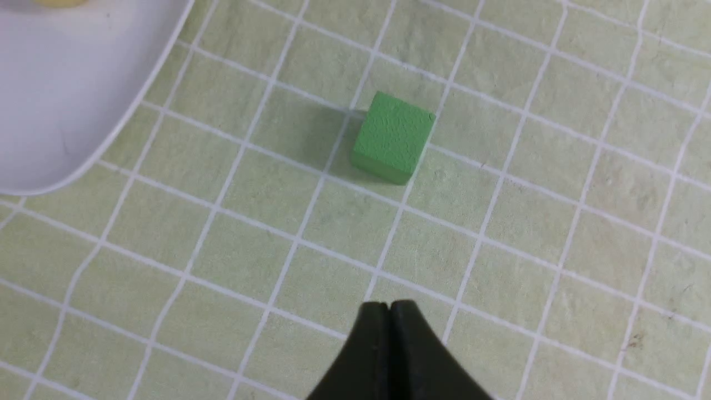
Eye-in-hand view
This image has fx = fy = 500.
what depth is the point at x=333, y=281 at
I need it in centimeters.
About 28.2 centimeters.
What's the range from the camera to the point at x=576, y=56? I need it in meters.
It's about 0.308 meters away.
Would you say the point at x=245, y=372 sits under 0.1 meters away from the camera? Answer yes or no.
No
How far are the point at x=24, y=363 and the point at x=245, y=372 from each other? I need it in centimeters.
Close to 11.6 centimeters.
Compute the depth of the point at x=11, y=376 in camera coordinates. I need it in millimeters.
Depth: 264 millimeters.
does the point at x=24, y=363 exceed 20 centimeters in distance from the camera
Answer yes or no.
Yes
